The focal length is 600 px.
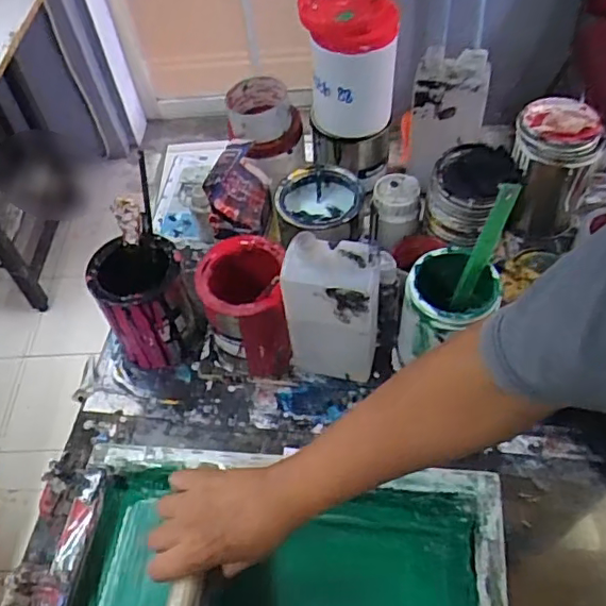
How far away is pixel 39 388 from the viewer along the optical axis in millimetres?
1728

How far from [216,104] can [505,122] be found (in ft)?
3.883

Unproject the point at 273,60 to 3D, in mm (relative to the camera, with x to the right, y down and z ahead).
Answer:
(-112, -927, 2304)

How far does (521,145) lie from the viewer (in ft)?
2.654

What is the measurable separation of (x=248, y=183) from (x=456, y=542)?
0.482 m

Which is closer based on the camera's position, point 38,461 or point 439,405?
point 439,405

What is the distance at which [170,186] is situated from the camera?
100.3cm

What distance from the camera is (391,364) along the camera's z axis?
762 mm

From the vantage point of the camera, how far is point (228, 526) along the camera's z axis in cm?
51.3

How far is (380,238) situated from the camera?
82.4cm

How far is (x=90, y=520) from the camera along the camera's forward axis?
0.646 metres

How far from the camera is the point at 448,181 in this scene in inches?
28.96

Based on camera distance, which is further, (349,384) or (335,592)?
(349,384)

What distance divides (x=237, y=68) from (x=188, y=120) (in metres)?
0.295

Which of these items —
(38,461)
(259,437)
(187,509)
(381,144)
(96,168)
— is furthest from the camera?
(96,168)

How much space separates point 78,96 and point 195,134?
0.636 m

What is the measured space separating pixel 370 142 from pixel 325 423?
37.1 cm

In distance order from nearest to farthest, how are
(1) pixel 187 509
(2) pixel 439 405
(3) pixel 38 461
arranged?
(2) pixel 439 405 → (1) pixel 187 509 → (3) pixel 38 461

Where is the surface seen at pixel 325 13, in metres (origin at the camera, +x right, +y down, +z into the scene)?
(0.027, -0.338, 0.704)

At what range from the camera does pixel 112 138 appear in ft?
7.220

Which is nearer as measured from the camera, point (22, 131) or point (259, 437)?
point (259, 437)

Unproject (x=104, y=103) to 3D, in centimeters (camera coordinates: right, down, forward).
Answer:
(-69.0, -69.4, 210.1)

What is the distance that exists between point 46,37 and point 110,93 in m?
0.451
